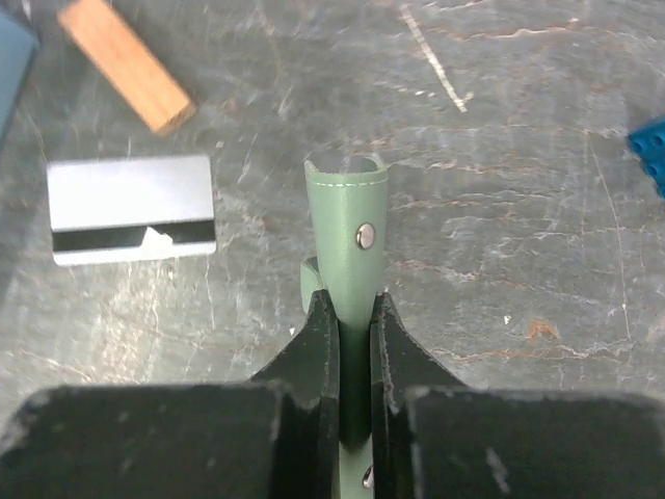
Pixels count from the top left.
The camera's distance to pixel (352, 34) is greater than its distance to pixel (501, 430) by 22.0 centimetres.
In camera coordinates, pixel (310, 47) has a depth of 25.0 centimetres.
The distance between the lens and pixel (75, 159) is 24.8 centimetres.
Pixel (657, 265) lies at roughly 25.5 centimetres from the camera.
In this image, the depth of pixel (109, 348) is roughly 24.8 centimetres.
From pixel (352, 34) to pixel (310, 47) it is 2.5 centimetres.
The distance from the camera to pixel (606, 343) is 25.5 centimetres.
